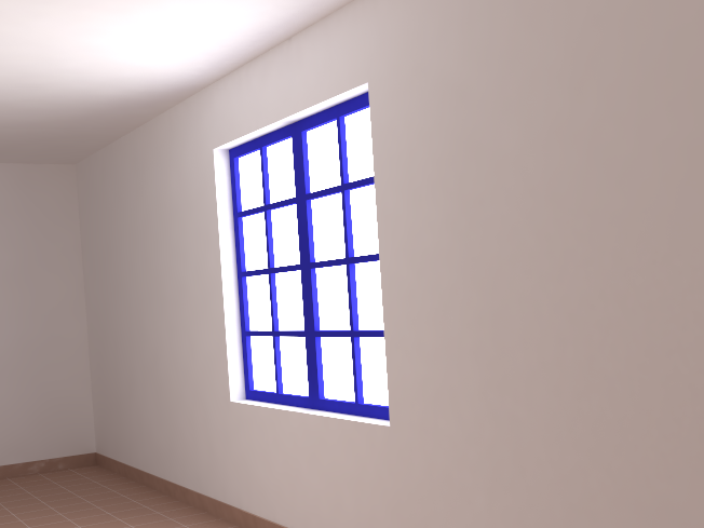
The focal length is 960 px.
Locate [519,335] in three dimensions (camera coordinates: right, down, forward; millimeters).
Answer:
(569, 241, 3214)

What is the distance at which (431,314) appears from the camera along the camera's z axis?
144 inches

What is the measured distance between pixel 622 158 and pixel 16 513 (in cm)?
492

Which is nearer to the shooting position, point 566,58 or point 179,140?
point 566,58

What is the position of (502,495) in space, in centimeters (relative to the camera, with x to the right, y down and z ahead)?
(53, 82, 332)

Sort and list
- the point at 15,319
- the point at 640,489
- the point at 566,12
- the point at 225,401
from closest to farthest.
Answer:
the point at 640,489, the point at 566,12, the point at 225,401, the point at 15,319

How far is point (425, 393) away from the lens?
372 cm

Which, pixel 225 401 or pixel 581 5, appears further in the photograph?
pixel 225 401

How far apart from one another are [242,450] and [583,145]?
3088mm

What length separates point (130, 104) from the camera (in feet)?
19.3

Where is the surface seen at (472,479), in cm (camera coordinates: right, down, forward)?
(44, 80, 348)

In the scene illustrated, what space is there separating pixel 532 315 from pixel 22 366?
570 centimetres

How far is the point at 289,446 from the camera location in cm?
480

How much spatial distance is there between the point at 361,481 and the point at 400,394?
0.55 m

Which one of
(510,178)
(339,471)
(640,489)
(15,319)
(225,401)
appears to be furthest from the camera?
(15,319)

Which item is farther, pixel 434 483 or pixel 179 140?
pixel 179 140

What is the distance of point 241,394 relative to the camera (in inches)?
216

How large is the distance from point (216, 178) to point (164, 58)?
841mm

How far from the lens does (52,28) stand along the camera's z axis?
4.26m

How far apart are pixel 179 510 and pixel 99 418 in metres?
2.17

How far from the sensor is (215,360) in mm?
5619

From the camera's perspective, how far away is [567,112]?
2.98 metres

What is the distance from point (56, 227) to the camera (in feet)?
26.2
